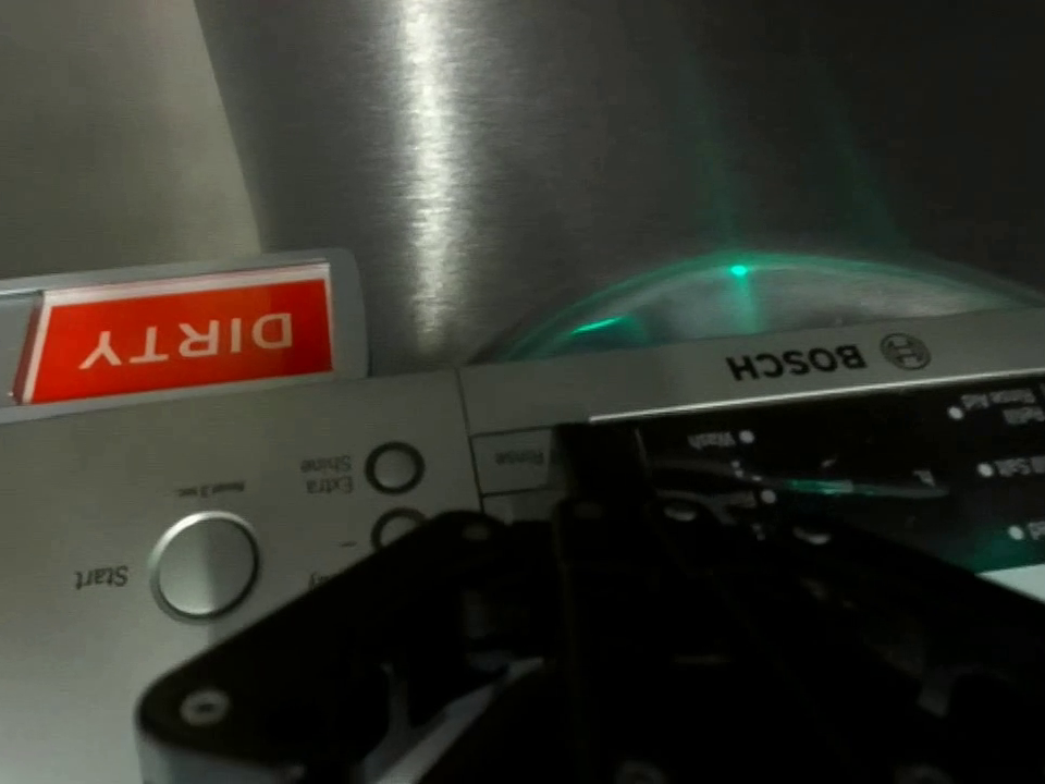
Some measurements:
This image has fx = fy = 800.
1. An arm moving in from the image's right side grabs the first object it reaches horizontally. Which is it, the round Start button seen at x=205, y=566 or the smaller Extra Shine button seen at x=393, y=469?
The smaller Extra Shine button.
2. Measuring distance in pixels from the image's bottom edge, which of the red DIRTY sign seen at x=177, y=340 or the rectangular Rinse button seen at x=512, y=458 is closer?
The rectangular Rinse button.
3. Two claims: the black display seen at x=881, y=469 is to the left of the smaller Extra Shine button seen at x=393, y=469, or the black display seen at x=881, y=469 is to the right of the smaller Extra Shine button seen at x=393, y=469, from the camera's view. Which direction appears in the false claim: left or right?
Left.
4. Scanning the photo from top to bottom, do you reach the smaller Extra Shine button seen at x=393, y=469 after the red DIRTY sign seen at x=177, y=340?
Yes.
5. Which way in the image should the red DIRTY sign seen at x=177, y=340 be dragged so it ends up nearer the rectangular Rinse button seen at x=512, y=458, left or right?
Right.
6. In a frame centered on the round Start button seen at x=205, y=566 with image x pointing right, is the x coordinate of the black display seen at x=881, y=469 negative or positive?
Positive.
